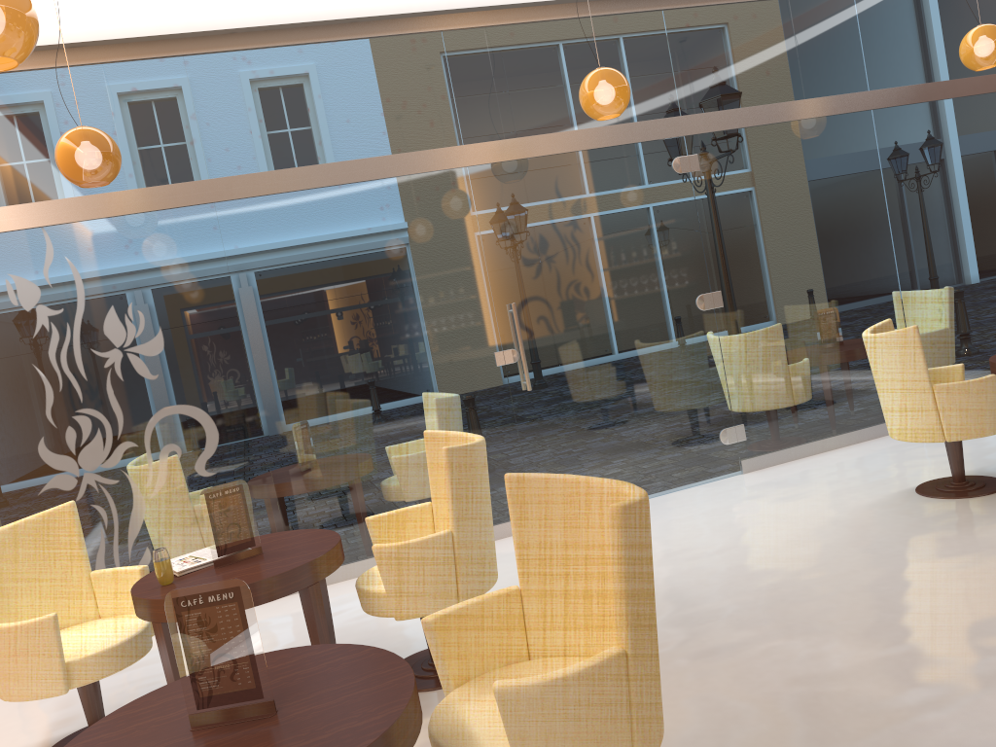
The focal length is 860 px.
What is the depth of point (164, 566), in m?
3.474
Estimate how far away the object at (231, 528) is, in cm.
367.3
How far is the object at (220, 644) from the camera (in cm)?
203.9
